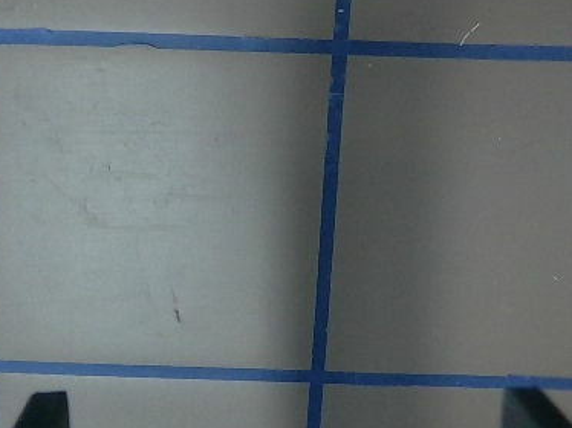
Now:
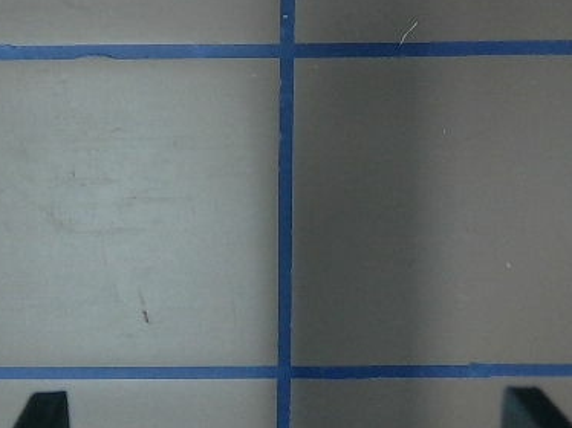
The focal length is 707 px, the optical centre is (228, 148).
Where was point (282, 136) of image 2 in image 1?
[329, 136]
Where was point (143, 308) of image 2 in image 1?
[175, 306]
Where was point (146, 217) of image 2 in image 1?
[182, 214]
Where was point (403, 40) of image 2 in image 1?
[462, 41]
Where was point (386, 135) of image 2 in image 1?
[438, 139]
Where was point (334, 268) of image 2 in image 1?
[375, 274]
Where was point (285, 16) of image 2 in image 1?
[340, 10]
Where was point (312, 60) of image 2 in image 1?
[366, 58]
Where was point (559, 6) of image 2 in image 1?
out of view
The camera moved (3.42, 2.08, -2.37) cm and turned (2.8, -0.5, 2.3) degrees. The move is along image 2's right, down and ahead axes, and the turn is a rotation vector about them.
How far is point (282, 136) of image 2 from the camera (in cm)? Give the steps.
Same point in image 1: (329, 136)
Lens distortion: small
With the camera's turn undone = (329, 136) rotated by (-2.8, 0.5, -2.3) degrees = (335, 166)
Shift in x = 335 − 282 = 53 px
Pixels from centre = 335 − 228 = 107 px
Depth = (focal length × move right − pixels from centre × move ahead) ÷ shift = (707 × 3.42 − 107 × (-2.37)) ÷ 53 = (2417.94 − (-253.59)) ÷ 53 = 2671.53 ÷ 53 = 50.4 cm
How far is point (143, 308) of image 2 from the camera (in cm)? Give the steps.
Same point in image 1: (175, 306)
Lens distortion: small
With the camera's turn undone = (175, 306) rotated by (-2.8, 0.5, -2.3) degrees = (188, 345)
Shift in x = 188 − 143 = 45 px
Pixels from centre = 188 − 228 = -40 px
Depth = (focal length × move right − pixels from centre × move ahead) ÷ shift = (707 × 3.42 − (-40) × (-2.37)) ÷ 45 = (2417.94 − 94.8) ÷ 45 = 2323.14 ÷ 45 = 51.6 cm
